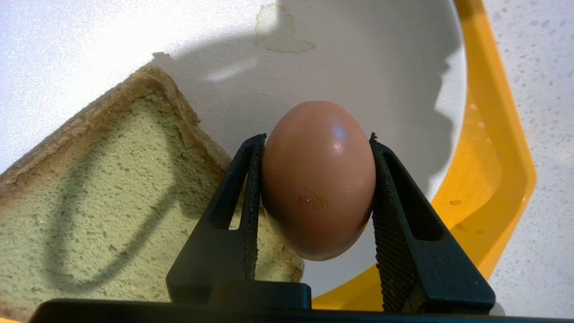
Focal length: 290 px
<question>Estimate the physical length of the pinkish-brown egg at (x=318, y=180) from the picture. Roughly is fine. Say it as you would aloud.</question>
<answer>six centimetres</answer>
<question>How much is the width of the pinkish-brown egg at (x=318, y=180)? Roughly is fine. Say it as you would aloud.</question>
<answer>four centimetres</answer>
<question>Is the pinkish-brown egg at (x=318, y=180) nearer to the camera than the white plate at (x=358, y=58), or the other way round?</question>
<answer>the pinkish-brown egg</answer>
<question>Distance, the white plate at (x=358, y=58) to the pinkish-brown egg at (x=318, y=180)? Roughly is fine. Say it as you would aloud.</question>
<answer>five centimetres</answer>
